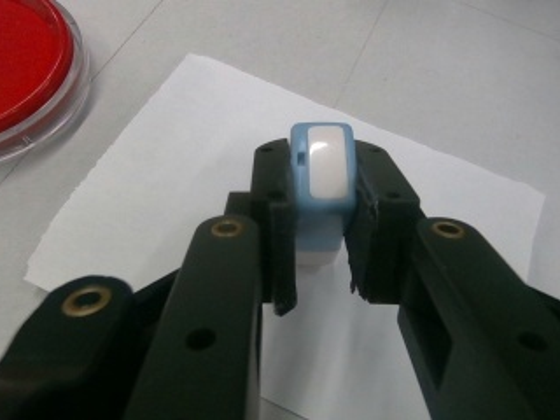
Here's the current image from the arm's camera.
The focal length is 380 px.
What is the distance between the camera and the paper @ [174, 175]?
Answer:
About 135 mm.
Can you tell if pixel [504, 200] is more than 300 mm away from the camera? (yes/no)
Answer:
No.
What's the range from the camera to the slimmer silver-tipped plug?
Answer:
Not visible.
